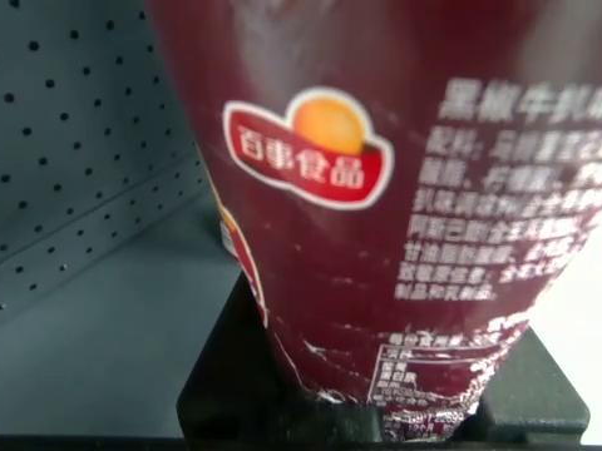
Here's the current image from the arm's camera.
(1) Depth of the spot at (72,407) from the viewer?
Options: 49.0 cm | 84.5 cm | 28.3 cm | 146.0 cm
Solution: 28.3 cm
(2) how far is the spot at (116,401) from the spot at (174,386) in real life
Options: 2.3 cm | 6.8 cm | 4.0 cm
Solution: 4.0 cm
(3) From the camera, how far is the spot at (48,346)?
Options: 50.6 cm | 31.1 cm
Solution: 31.1 cm
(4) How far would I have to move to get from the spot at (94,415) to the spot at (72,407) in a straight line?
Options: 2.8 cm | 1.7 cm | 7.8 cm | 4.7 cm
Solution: 1.7 cm
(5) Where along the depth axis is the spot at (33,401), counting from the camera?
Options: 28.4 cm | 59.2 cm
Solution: 28.4 cm
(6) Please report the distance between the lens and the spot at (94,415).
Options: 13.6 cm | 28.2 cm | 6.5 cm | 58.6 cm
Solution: 28.2 cm
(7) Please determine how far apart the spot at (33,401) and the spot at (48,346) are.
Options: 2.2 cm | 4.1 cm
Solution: 4.1 cm
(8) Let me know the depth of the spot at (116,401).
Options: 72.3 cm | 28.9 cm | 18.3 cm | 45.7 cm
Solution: 28.9 cm
